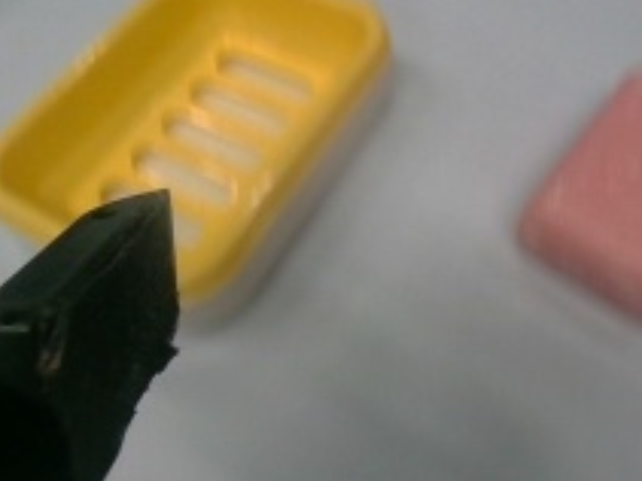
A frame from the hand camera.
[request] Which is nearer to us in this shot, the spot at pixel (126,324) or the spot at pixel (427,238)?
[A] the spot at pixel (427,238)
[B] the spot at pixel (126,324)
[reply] B
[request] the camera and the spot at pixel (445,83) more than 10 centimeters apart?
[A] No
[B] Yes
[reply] B
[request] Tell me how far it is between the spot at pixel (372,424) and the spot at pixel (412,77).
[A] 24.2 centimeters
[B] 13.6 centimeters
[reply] B
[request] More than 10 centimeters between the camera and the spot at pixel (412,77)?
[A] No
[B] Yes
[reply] B
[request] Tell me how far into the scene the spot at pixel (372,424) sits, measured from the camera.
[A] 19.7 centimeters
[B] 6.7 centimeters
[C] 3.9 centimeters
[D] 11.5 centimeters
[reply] A
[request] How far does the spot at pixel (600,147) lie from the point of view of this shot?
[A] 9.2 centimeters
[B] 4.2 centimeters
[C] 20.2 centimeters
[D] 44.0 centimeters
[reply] C
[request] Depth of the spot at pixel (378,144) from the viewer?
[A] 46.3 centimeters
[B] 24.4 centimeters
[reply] B
